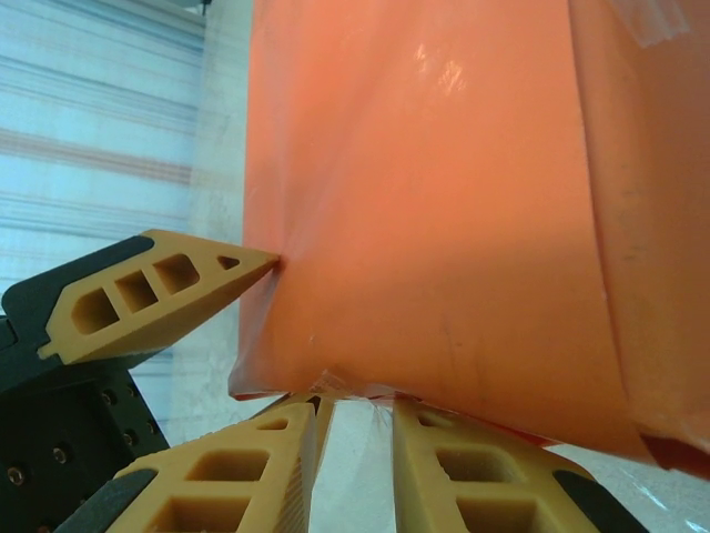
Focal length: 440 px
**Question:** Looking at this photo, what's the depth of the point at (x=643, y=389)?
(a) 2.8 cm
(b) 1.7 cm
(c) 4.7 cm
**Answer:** (c) 4.7 cm

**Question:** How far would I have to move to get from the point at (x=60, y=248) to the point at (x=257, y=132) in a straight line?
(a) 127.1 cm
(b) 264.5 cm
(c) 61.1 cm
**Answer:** (c) 61.1 cm

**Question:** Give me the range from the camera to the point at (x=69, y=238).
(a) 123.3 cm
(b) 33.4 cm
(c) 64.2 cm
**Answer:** (c) 64.2 cm

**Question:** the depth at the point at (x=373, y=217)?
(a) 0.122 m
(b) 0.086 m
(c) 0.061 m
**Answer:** (b) 0.086 m

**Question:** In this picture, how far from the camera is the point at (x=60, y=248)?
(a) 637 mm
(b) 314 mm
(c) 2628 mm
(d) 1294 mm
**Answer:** (a) 637 mm

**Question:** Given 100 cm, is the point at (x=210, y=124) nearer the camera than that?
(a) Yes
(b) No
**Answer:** (a) Yes

